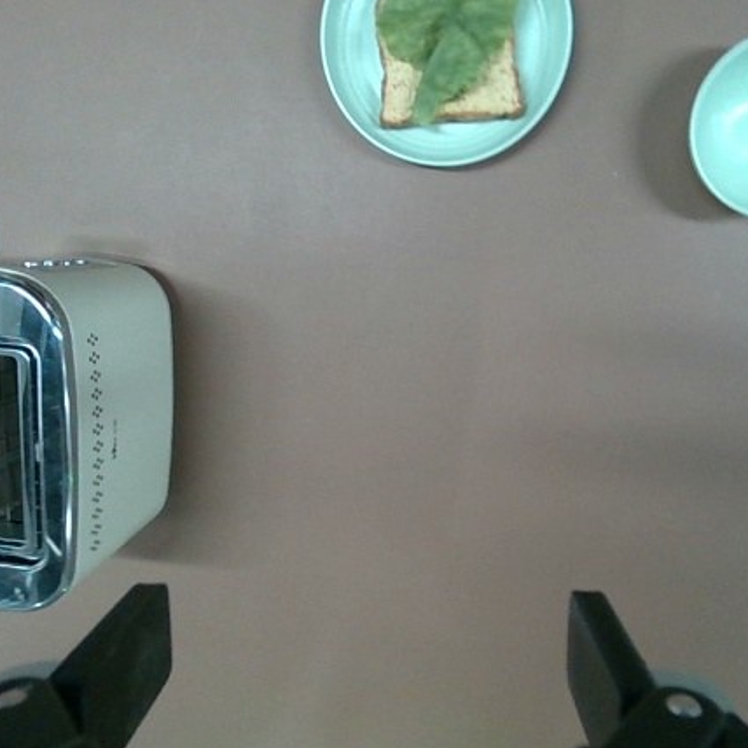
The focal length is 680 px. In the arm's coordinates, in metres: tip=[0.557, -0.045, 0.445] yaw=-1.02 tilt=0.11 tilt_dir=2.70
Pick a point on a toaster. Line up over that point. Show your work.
Toaster: pixel (51, 350)
Going straight down, the gripper lands at: (448, 365)
Error right in the picture ~ -0.256 m
Error up in the picture ~ 0.038 m
Picture right, in the arm's axes = (cos(yaw), sin(yaw)) = (cos(-1.02), sin(-1.02)) = (0.523, -0.852)
Picture up, in the arm's axes = (-sin(yaw), cos(yaw)) = (0.852, 0.523)
Move = error right * picture right + error up * picture up = -0.256 * (0.523, -0.852) + 0.038 * (0.852, 0.523) = (-0.102, 0.238) m
Goal = tip + move = (0.557, -0.045) + (-0.102, 0.238) = (0.455, 0.193) m
Distance to move = sqrt((-0.102)**2 + 0.238**2) = 0.259 m
Lined up before the move (within 0.02 m)? 0.259 >= 0.02, so no
